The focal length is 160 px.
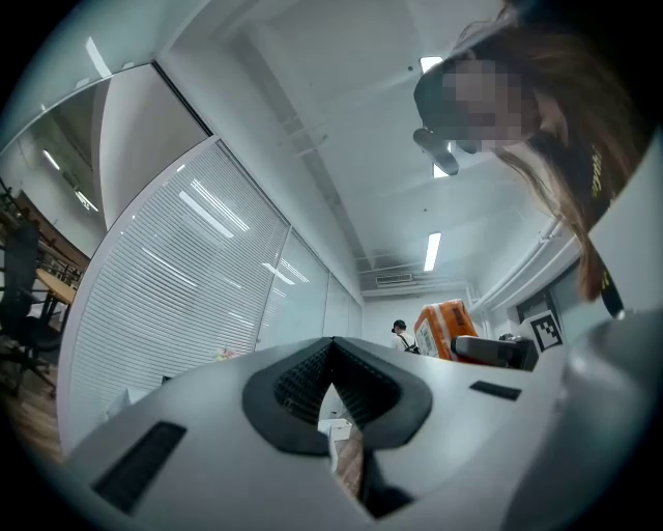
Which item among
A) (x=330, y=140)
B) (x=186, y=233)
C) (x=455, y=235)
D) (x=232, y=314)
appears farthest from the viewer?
(x=455, y=235)

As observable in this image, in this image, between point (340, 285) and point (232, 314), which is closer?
point (232, 314)

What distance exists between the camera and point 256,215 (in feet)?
4.140

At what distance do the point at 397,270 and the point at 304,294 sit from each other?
2941 mm

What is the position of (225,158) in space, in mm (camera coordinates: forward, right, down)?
(945, -835, -829)

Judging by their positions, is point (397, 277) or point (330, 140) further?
point (397, 277)

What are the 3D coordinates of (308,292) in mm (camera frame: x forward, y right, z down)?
(1834, -284, 348)

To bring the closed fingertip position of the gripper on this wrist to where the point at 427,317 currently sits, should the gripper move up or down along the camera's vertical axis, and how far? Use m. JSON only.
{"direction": "down", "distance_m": 0.032}

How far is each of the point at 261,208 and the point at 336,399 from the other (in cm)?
287.2

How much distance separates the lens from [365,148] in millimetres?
1751

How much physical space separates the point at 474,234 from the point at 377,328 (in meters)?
3.186

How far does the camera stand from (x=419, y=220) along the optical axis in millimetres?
2641

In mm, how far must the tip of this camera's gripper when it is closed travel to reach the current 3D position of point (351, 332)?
3306

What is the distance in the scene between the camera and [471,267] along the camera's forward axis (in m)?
3.156

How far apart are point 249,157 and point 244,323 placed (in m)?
1.387

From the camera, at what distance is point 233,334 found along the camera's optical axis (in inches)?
36.25

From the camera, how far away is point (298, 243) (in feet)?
5.931

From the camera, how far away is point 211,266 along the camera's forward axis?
0.862 m

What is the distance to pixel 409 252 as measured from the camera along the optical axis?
3417mm

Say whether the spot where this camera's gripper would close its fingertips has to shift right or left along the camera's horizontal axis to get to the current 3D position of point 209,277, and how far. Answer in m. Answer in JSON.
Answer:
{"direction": "left", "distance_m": 0.780}

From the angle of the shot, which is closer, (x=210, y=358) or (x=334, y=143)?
(x=210, y=358)

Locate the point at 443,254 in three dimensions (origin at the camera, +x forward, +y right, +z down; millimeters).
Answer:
(3276, 2679, -222)

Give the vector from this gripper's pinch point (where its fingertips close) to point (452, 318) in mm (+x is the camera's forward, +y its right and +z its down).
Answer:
(78, 167, 27)

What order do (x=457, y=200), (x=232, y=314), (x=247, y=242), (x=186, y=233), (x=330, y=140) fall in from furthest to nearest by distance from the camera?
(x=457, y=200) > (x=330, y=140) > (x=247, y=242) > (x=232, y=314) > (x=186, y=233)

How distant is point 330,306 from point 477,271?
3742 mm

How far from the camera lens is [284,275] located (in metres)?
1.499

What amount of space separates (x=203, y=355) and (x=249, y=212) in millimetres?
1099
